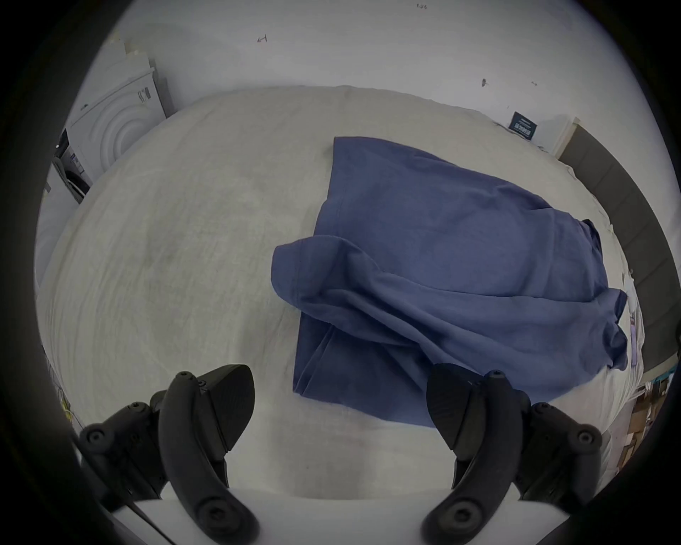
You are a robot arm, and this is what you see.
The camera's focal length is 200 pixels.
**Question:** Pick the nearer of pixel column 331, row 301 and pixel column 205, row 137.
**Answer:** pixel column 331, row 301

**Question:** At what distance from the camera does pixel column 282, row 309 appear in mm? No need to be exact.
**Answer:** 148

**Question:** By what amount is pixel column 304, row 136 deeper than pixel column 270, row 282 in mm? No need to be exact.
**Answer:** 113

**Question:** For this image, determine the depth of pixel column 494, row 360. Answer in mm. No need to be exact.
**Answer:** 121

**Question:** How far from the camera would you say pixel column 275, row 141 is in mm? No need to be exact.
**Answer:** 265

